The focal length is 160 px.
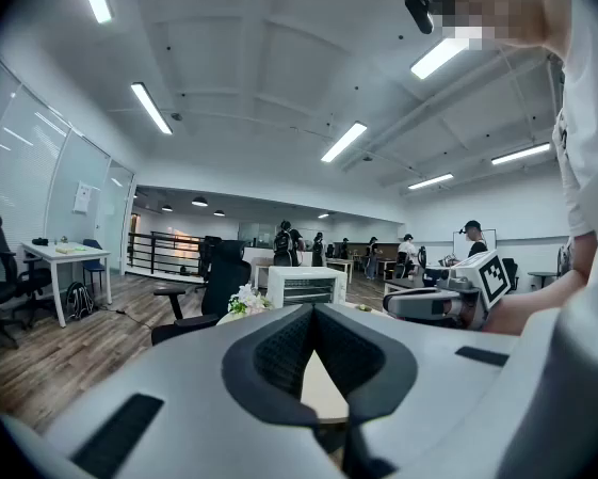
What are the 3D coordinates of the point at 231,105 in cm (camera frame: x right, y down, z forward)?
(-141.2, -267.1, 250.7)

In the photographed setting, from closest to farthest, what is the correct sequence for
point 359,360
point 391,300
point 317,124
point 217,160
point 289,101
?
1. point 359,360
2. point 391,300
3. point 289,101
4. point 317,124
5. point 217,160

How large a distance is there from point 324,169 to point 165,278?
16.656 ft

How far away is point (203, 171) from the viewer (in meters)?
3.38

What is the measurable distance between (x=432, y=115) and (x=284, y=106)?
8.804 ft

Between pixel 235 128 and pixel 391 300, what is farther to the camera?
pixel 235 128

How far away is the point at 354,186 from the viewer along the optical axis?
180.14 inches

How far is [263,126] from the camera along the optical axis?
3.08 m

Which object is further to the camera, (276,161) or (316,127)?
(276,161)

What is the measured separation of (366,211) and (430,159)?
7.754 ft

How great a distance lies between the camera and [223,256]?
1.27 metres

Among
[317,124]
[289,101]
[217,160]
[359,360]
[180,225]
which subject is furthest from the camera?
[180,225]

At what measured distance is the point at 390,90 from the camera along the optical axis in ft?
5.57

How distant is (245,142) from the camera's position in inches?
139.91

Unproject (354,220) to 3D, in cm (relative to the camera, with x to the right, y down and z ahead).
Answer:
(201.7, -68.9, 559.0)

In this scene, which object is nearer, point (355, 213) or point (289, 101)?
point (289, 101)

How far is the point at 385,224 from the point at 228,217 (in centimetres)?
550.8

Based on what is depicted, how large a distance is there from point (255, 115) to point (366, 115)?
2.30 metres

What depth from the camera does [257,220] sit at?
4.98m

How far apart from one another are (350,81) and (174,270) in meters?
5.71

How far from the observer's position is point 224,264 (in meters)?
1.25

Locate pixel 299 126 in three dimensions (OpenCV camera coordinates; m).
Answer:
(-0.033, -2.493, 3.061)

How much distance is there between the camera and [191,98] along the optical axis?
2.21 metres
